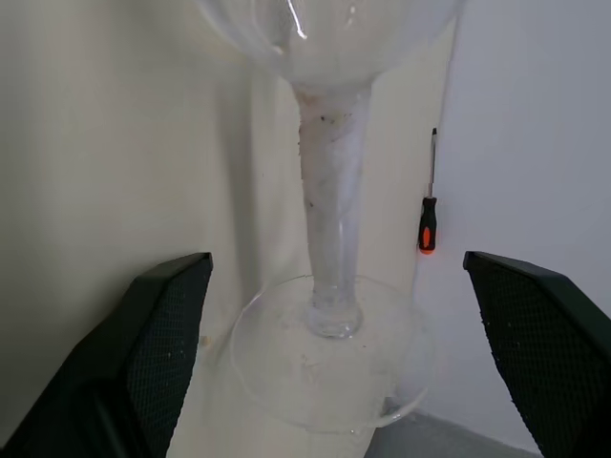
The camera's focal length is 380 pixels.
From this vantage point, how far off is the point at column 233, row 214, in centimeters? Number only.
12.3
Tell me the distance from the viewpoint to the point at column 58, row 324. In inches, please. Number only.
3.0
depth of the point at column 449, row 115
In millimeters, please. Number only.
543
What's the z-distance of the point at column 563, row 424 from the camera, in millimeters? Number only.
64
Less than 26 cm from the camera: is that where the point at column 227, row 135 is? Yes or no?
Yes
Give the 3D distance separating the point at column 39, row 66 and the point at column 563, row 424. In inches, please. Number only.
4.4
